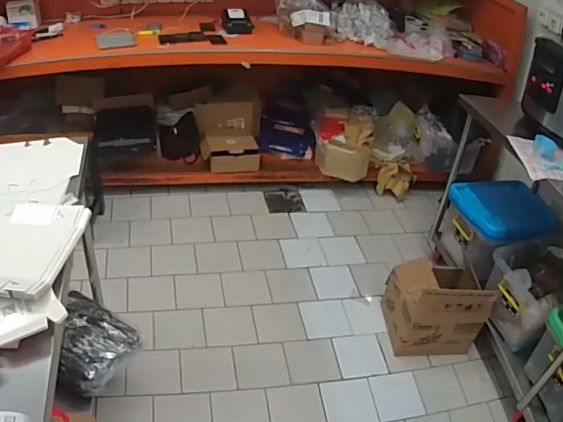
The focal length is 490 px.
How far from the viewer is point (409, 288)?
74.28 inches

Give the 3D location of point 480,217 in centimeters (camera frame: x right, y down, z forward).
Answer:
(86.7, 0.7, 197.0)

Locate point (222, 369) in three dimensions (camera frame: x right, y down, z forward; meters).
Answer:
(-0.203, 0.586, 1.741)

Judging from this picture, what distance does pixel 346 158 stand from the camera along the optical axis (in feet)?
8.263

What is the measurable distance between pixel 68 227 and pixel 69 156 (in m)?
0.347

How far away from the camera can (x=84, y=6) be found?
2488 mm

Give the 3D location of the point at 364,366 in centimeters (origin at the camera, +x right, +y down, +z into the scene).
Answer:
(35.4, 59.0, 184.3)

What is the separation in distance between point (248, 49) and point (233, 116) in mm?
527

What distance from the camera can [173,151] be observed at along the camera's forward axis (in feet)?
8.279

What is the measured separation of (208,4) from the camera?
262.9 centimetres

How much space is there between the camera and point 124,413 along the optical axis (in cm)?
152.2

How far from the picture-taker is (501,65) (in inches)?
104.39

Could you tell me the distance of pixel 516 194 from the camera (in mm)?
2166

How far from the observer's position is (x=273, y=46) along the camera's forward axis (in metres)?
2.261
